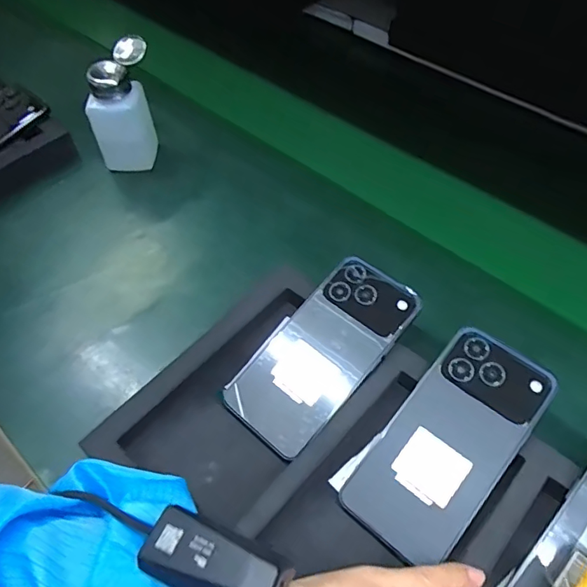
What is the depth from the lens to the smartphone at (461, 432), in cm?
32.5
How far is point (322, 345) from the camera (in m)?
0.36
